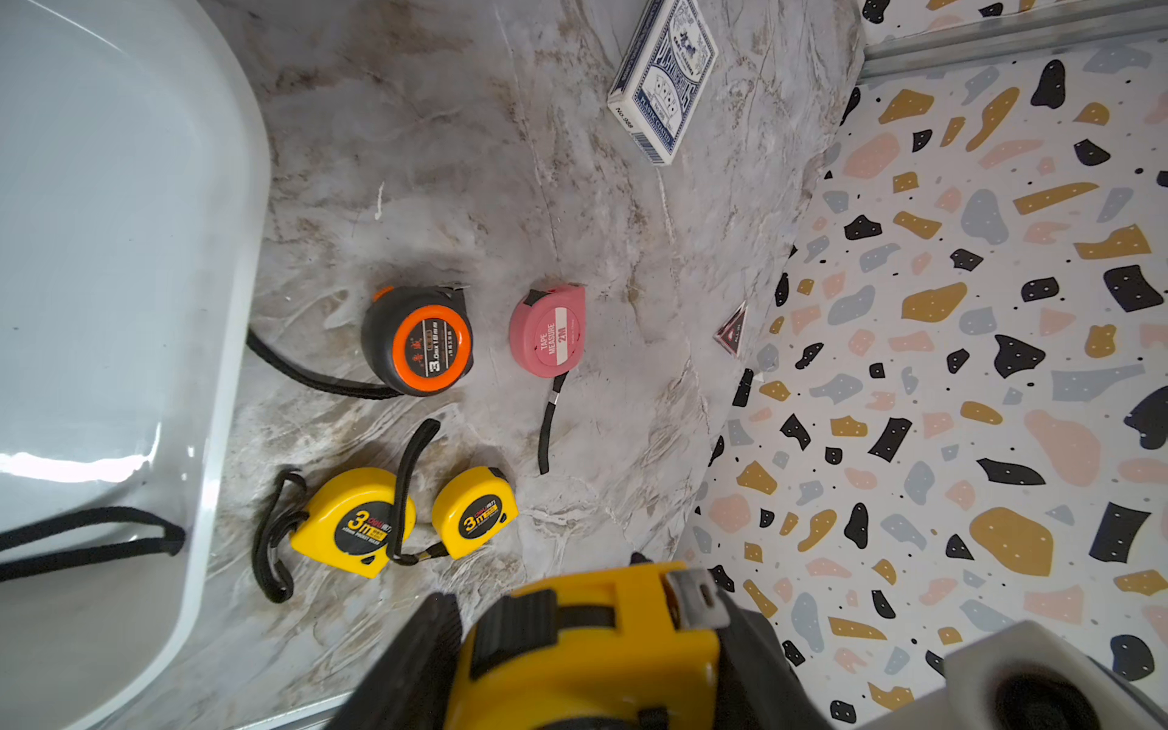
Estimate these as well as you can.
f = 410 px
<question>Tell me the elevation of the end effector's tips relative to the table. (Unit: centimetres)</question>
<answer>I'd estimate 19.3cm.</answer>
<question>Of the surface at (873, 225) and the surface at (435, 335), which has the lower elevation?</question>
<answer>The surface at (435, 335) is lower.</answer>
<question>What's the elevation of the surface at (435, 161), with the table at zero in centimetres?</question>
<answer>Its height is 0.0cm.</answer>
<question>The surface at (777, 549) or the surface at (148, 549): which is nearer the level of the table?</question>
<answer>It's the surface at (148, 549).</answer>
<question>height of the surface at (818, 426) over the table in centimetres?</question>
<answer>Its height is 9.0cm.</answer>
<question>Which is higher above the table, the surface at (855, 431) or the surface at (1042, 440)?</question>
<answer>It's the surface at (1042, 440).</answer>
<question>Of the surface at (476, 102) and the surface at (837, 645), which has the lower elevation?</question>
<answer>The surface at (476, 102) is lower.</answer>
